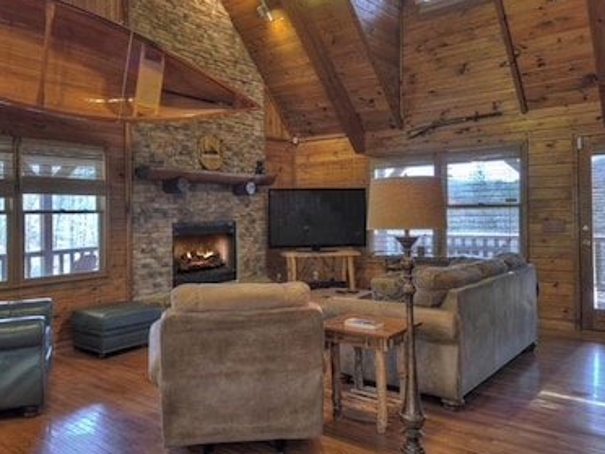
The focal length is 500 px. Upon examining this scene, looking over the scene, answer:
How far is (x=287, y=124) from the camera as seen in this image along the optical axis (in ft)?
26.1

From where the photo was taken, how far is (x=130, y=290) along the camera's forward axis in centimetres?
544

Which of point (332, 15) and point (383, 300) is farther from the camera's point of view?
point (332, 15)

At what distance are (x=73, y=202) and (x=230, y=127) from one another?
8.71ft

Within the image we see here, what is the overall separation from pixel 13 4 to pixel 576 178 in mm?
5971

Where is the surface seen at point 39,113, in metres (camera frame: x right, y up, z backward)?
(-2.31, 1.00, -4.00)

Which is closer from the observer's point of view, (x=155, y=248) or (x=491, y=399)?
(x=491, y=399)

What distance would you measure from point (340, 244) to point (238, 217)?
153 cm

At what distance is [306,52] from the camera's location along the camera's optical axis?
655cm

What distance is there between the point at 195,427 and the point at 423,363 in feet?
5.76

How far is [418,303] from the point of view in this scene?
3753 mm

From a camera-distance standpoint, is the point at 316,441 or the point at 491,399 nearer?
the point at 316,441

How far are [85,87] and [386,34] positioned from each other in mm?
3956

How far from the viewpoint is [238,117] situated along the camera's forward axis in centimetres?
690

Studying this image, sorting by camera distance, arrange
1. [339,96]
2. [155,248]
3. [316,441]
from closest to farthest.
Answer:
1. [316,441]
2. [155,248]
3. [339,96]

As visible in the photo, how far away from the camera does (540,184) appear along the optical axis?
6317 mm

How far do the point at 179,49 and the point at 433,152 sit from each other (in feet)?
11.8

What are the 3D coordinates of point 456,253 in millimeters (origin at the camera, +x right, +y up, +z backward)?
(1955, -321, -7007)

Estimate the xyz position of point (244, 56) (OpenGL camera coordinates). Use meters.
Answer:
(-0.86, 2.49, -7.06)

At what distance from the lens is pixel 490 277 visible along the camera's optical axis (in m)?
4.28

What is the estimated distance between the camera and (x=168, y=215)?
5880 mm

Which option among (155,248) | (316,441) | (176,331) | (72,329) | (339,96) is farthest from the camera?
(339,96)

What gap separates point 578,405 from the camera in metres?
3.88
